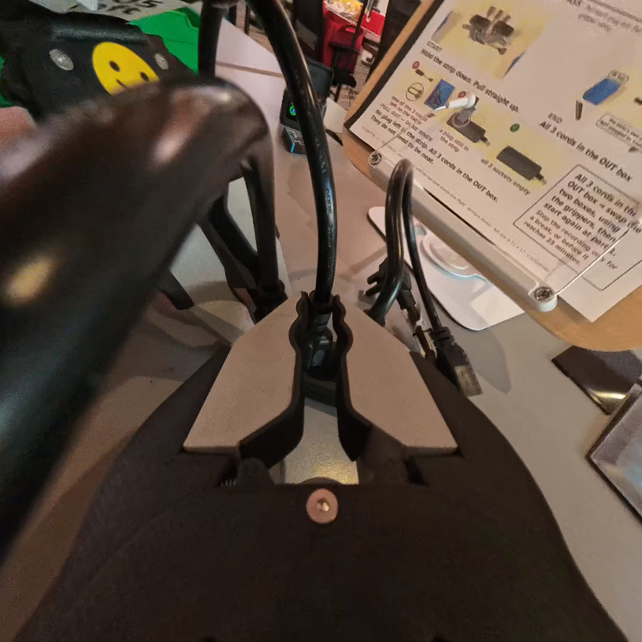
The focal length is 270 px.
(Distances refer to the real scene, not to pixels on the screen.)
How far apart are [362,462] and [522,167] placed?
277mm

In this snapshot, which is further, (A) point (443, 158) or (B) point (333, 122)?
(B) point (333, 122)

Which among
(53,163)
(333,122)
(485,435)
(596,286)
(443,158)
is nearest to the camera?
(53,163)

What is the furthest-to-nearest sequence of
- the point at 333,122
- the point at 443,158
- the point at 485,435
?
the point at 333,122, the point at 443,158, the point at 485,435

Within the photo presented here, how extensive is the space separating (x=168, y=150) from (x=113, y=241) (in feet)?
0.060

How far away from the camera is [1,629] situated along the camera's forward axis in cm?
10.2

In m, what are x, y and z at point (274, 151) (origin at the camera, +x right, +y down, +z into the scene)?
(-0.072, -0.261, 0.414)

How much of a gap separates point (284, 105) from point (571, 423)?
0.596 m

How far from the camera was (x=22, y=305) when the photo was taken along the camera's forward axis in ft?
0.114

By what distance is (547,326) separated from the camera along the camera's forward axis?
0.228m

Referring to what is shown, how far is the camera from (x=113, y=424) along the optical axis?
150 millimetres

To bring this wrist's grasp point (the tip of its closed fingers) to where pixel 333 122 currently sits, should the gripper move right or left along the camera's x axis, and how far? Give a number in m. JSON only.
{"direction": "right", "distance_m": 0.027}

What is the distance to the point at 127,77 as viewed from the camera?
10.6 cm

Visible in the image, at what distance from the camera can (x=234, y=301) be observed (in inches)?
5.65

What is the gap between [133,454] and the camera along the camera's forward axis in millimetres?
62

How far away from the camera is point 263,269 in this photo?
158mm

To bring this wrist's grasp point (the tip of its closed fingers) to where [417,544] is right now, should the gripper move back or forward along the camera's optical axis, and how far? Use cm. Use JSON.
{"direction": "back", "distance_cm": 10.8}

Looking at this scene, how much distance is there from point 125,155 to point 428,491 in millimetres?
78

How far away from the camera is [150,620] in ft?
0.124

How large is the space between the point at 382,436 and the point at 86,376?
0.060 meters

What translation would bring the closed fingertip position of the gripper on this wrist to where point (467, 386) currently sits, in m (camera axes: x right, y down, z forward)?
(0.116, 0.066, 0.060)

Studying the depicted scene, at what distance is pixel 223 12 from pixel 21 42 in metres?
0.065

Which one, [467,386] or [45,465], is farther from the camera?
[467,386]

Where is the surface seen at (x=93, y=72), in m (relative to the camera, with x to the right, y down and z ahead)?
(-0.082, -0.090, 0.098)

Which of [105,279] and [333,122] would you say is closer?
[105,279]

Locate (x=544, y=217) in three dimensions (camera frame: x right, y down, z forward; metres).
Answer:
(0.183, -0.085, 0.221)

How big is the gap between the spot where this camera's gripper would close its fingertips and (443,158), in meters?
0.203
